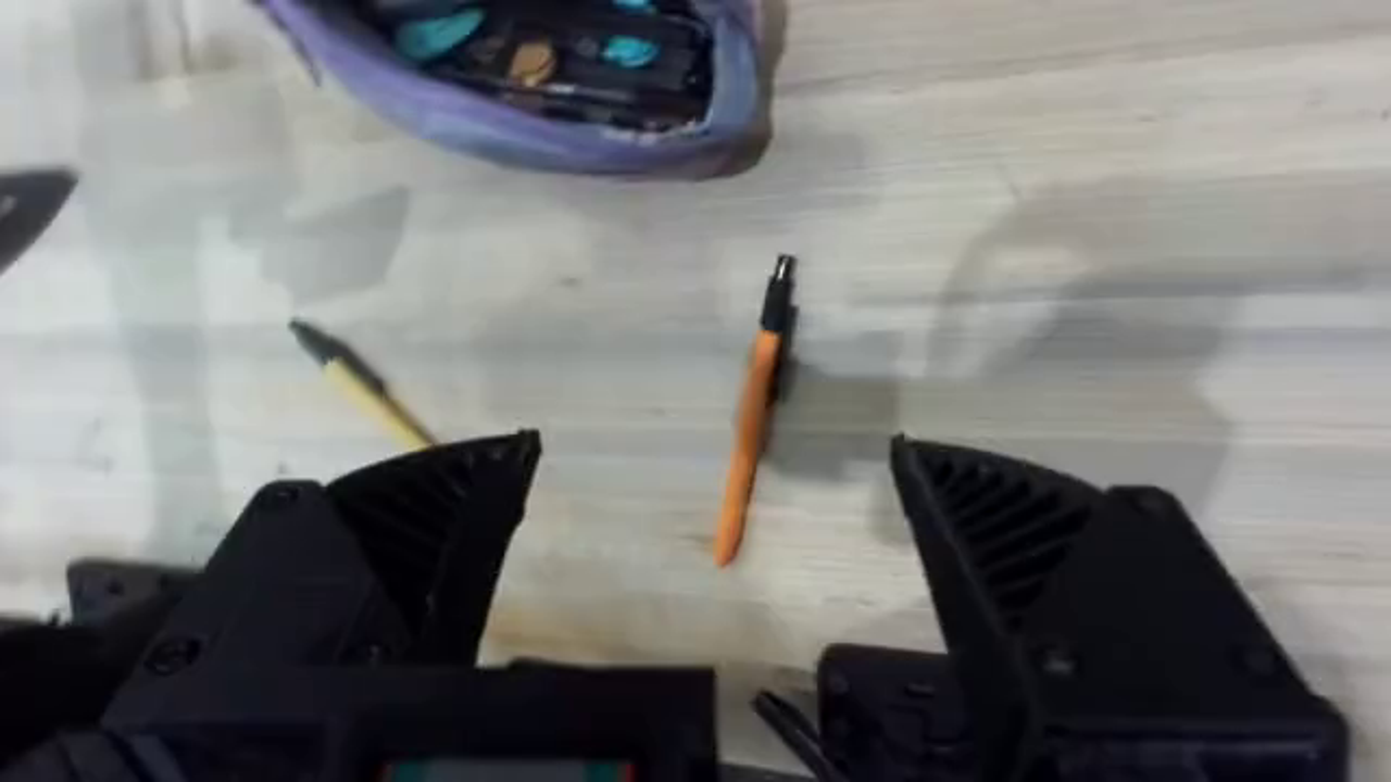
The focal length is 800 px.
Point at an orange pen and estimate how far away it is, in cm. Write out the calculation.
Position in the image: (774, 324)
Opposite edges: (717, 565), (791, 257)
Size in pixels = sqrt((791 - 717)**2 + (565 - 257)**2) = 317 px
Actual size ~ 14.6 cm
Distance = focal length * actual size / size in pixels = 800 * 14.6 / 317 = 36.8 cm
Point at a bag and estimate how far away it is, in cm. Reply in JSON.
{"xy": [450, 116], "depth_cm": 29.9}
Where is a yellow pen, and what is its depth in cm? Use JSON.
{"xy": [355, 379], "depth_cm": 42.8}
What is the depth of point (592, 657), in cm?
41.1
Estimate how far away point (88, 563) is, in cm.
51.7
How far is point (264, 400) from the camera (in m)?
0.455
